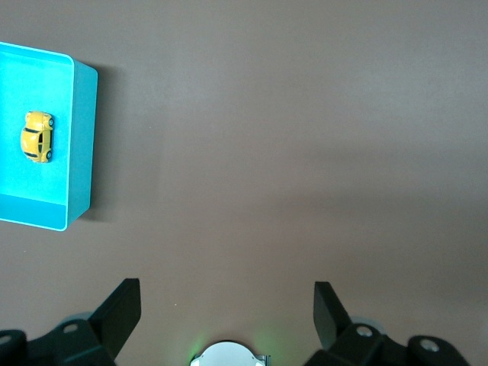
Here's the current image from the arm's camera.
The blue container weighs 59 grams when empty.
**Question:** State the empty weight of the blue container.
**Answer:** The blue container weighs 59 grams when empty.

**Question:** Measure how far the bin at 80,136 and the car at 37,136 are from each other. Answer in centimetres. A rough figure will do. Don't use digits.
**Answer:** ten centimetres

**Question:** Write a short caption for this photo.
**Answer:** Yellow toy car in a blue bin

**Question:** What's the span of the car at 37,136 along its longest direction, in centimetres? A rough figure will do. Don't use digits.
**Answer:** ten centimetres

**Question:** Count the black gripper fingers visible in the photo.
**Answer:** Two

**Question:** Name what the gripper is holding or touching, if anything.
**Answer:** Nothing

